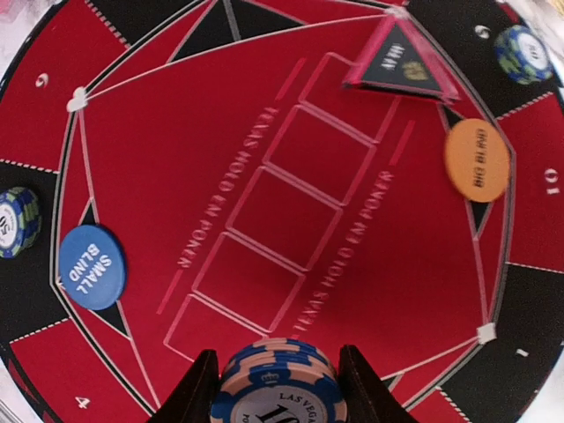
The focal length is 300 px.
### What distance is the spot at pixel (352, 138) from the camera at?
5.9 inches

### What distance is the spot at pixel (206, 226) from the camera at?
5.9 inches

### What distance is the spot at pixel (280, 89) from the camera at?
5.9 inches

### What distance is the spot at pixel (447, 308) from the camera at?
5.8 inches

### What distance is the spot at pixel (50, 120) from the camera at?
6.0 inches

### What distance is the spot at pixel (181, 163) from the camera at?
5.9 inches

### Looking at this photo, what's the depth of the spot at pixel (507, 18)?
5.9 inches

